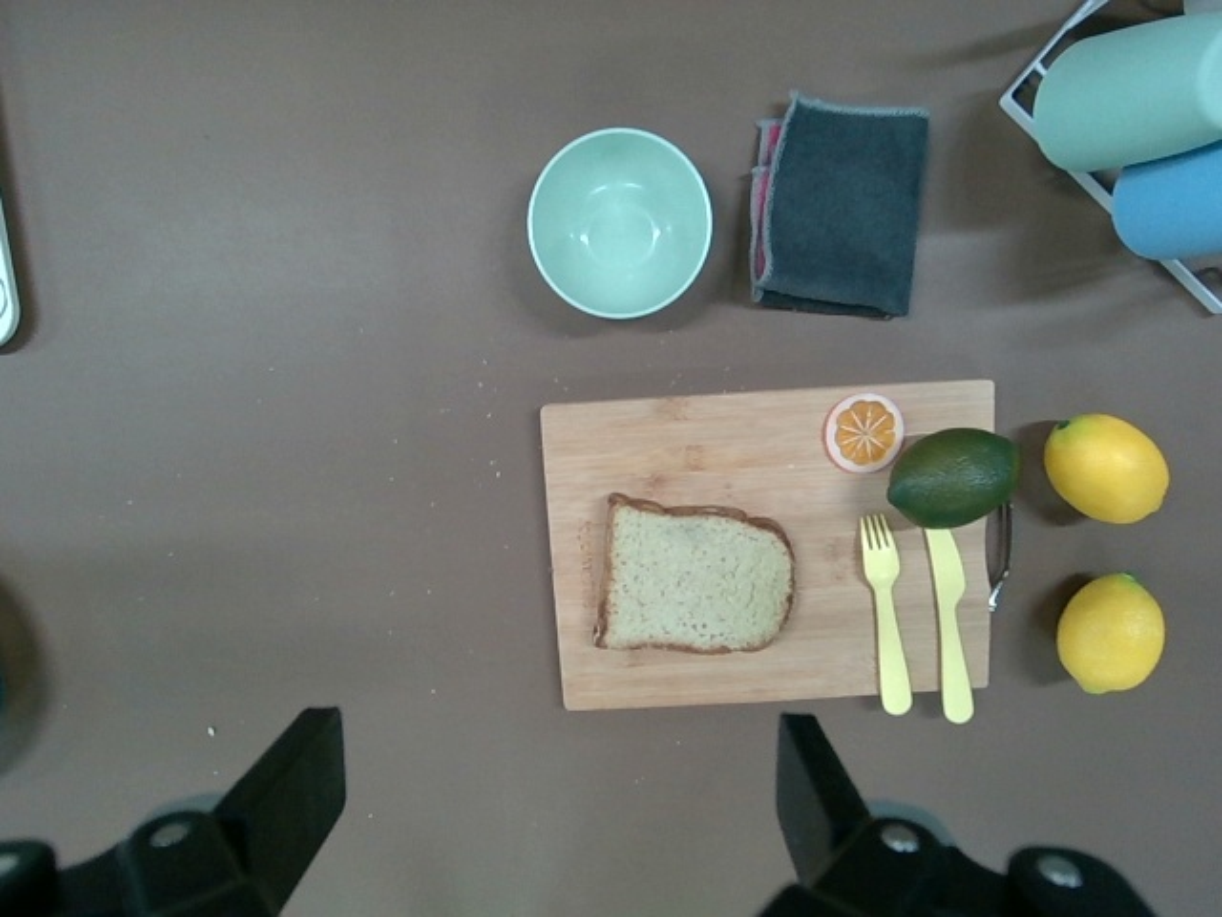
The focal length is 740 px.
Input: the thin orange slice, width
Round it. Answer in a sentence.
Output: Measured across, the thin orange slice comes to 2 in.
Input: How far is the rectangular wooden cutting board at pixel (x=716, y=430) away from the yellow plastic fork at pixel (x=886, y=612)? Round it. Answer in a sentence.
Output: Taking depth into account, the rectangular wooden cutting board and the yellow plastic fork are 7 in apart.
